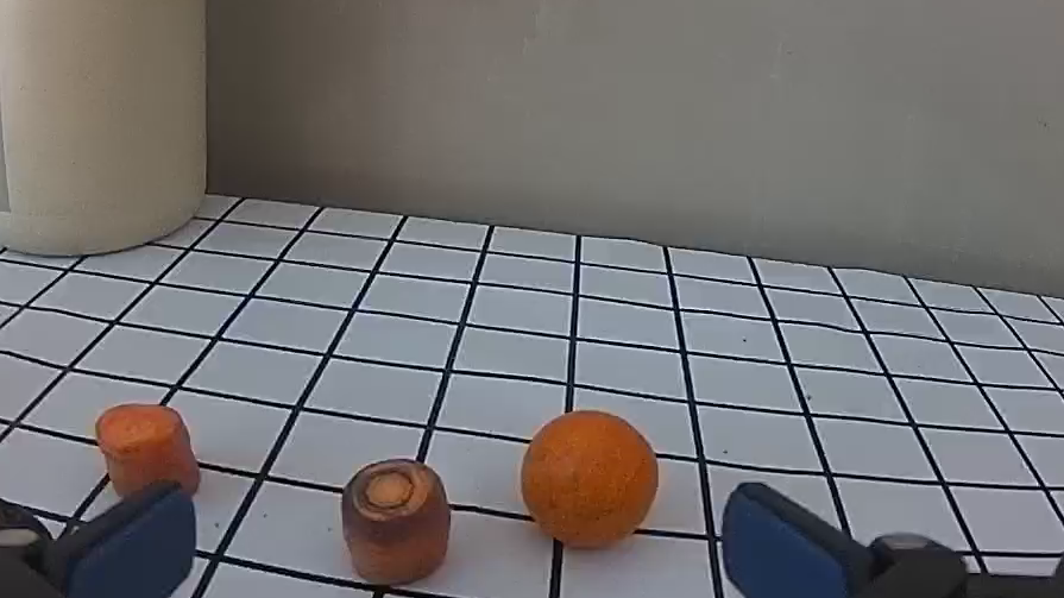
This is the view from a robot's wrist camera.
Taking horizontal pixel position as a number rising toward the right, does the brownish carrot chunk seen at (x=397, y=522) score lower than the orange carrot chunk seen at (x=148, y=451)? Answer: no
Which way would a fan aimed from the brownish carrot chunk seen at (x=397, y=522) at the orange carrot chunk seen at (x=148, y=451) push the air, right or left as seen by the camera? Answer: left
